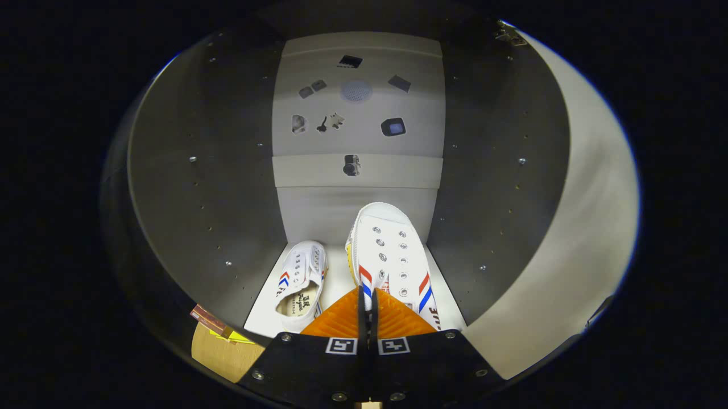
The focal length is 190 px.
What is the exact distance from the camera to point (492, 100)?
15.2 centimetres

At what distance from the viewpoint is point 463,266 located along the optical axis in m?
0.254

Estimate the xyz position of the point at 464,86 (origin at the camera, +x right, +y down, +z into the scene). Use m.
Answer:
(0.155, -0.234, 0.204)

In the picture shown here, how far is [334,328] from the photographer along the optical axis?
8.1 cm

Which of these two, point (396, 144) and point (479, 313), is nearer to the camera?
point (479, 313)

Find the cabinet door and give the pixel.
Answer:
(574, 216)

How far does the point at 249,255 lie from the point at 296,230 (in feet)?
0.524

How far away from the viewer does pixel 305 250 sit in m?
0.323

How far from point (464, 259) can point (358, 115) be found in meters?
0.341

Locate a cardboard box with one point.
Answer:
[211, 320]

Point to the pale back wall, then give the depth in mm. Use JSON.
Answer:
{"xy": [358, 182], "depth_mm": 353}

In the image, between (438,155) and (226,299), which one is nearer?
(226,299)

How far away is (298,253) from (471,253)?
11.57 inches

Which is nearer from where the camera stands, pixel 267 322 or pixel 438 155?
pixel 267 322

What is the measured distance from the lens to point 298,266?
283mm

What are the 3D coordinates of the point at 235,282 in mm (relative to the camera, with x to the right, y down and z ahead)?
(-193, 117, 200)

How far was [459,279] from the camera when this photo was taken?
25.6 cm

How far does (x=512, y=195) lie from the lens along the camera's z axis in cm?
15.4

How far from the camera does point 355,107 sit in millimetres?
298

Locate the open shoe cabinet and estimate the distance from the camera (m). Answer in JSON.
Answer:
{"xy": [216, 170], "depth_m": 0.171}

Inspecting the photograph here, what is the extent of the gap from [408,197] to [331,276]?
0.230 meters
